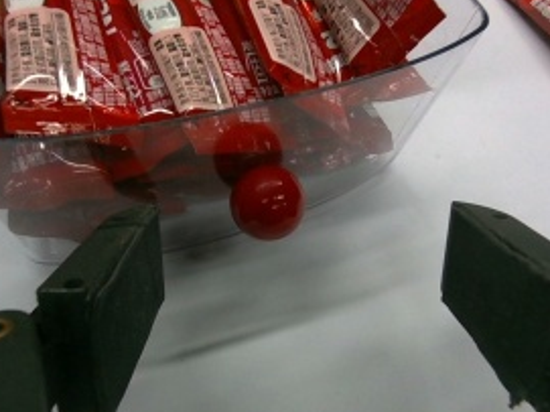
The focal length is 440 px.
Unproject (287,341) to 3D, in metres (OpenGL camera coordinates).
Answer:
(0.003, -0.035, -0.114)

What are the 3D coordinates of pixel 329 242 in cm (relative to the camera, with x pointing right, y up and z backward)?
(1.7, -1.1, -13.4)

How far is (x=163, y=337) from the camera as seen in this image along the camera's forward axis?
0.369ft

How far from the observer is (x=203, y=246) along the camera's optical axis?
130mm

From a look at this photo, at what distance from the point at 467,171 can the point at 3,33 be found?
0.480 ft

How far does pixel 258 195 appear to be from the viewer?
99mm

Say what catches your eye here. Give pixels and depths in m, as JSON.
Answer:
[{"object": "red knob", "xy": [266, 199], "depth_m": 0.099}]

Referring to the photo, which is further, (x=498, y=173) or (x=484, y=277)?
(x=498, y=173)

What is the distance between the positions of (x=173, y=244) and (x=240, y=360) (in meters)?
0.037

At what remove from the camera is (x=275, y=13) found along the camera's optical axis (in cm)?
10.9

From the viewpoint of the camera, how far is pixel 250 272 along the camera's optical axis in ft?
0.413

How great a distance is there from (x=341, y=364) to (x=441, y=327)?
0.030 m

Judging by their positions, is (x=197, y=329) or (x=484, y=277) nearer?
(x=484, y=277)

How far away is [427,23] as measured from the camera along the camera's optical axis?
10.4cm

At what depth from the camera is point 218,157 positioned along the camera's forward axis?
0.308ft

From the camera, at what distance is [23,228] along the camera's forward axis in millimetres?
98

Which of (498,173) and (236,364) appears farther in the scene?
(498,173)
